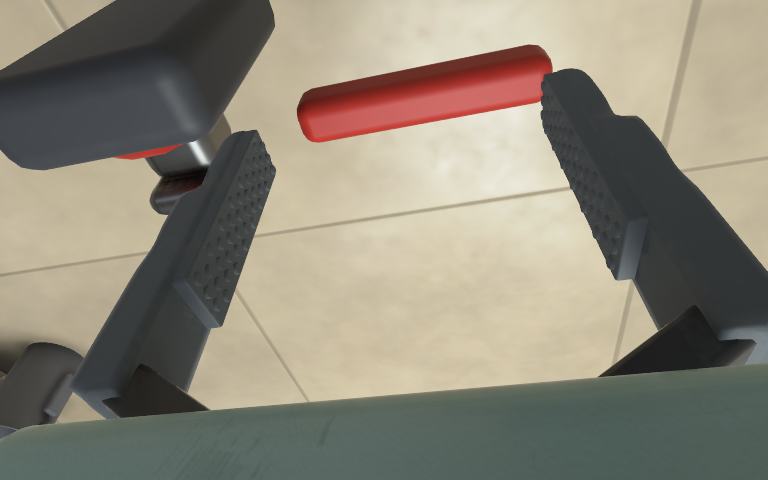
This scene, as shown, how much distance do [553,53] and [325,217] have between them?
33.1 cm

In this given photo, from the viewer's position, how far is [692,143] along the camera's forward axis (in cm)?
51.9

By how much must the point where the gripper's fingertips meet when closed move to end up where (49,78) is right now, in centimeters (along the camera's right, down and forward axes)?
(-15.9, -4.2, 7.9)

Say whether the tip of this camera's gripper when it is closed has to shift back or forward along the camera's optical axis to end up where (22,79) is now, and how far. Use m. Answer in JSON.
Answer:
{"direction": "forward", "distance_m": 0.081}

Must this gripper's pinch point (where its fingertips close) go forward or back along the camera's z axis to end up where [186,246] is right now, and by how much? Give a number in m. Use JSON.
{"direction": "back", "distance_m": 0.035}

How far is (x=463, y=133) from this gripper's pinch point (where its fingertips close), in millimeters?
406

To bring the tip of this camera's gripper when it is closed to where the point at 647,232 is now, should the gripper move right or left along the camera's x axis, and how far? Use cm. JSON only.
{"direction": "right", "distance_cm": 4.0}

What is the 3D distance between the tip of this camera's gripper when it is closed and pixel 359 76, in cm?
37.2

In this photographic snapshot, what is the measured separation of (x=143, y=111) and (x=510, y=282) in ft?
1.886

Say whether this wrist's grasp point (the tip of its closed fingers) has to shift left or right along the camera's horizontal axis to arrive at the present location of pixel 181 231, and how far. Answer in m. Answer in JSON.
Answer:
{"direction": "left", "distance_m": 0.049}

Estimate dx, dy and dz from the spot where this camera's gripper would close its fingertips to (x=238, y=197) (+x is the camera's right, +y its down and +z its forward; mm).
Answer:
(-41, 22, -17)

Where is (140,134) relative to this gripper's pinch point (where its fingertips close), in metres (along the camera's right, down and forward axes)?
(-0.124, -0.019, 0.091)

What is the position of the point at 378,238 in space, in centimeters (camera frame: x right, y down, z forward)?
(-0.8, -0.2, 62.9)

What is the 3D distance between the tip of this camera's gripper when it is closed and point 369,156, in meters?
0.415

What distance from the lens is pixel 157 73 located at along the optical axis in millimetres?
203

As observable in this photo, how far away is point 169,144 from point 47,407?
0.767 m

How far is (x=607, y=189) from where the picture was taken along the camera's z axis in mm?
82

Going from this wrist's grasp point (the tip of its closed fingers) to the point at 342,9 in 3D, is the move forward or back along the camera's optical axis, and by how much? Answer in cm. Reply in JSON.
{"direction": "forward", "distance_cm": 30.0}

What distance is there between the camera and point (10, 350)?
0.837 meters

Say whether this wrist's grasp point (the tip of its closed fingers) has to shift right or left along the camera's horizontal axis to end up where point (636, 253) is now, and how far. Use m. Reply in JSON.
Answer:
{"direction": "right", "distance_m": 0.041}
